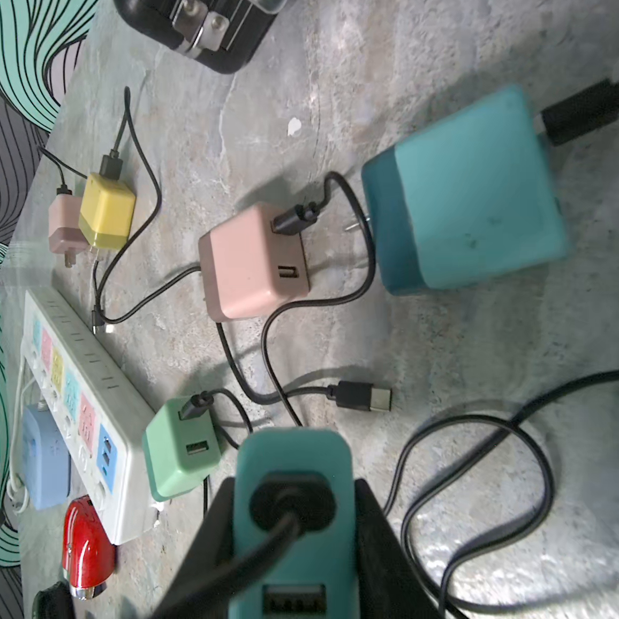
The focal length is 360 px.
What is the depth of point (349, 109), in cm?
14.6
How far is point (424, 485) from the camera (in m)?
0.127
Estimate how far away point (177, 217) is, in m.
0.238
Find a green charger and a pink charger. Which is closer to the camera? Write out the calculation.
Green charger: pixel (183, 449), depth ≈ 19.0 cm
Pink charger: pixel (253, 263), depth ≈ 15.0 cm
Compare the depths: 15.0 < 19.0
Answer: pink charger
